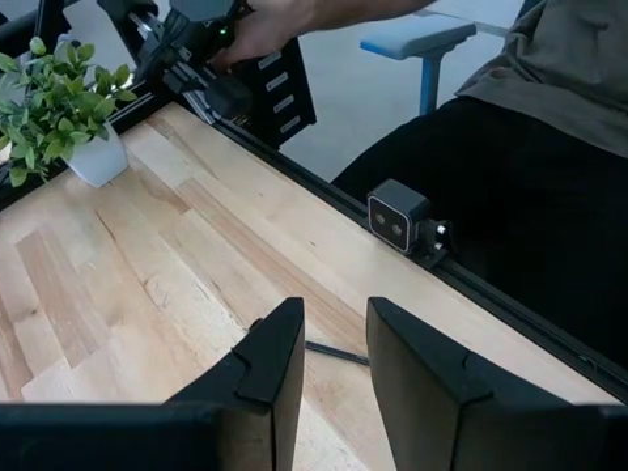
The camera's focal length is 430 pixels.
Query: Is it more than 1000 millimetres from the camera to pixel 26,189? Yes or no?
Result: No
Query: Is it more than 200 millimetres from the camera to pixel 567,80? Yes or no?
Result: Yes
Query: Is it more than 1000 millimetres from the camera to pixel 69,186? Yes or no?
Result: No
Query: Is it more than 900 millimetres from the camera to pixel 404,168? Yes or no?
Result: No
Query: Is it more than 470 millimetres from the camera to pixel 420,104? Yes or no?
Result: Yes
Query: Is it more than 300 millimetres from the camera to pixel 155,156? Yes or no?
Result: Yes
